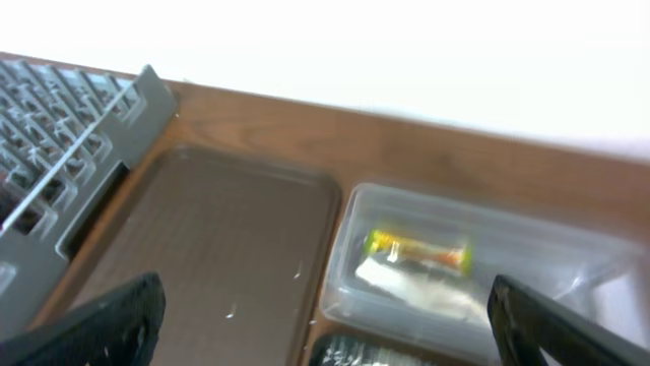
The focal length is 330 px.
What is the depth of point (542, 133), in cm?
53.5
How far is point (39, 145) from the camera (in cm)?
52.7
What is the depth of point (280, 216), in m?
0.473
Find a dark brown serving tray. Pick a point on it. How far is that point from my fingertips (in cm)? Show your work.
Where the fingertips would meet: pixel (321, 302), depth ≈ 9.5 cm
Dark brown serving tray: pixel (229, 215), depth ≈ 47.3 cm
Ahead = object depth - fingertip depth = 47.3 - 9.5 = 37.8 cm
Right of the fingertips ≈ -13.3 cm
Down from the fingertips ≈ 1.3 cm
Straight-line distance = sqrt(ahead^2 + right^2 + down^2) = sqrt(37.8^2 + (-13.3)^2 + 1.3^2) = 40.1 cm
